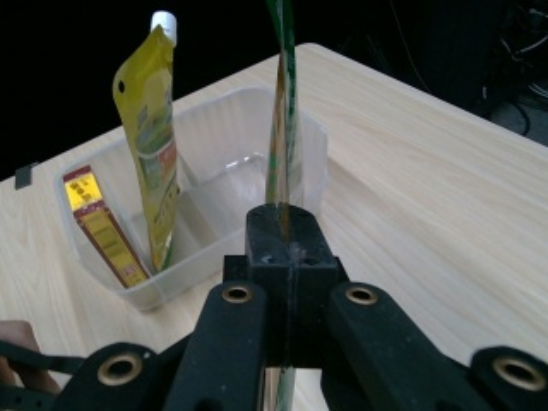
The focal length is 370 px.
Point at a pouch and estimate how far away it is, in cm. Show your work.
Pixel: (153, 144)
Edges: (143, 43), (147, 242)
Span in the image = √((147 - 143)² + (242 - 43)²) = 199 px
True span ≈ 14.6 cm
Depth = focal length × true span / span in the image = 370 × 14.6 / 199 = 27.1 cm
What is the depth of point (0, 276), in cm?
40.2
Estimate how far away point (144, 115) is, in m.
0.243
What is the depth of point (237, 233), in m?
0.323
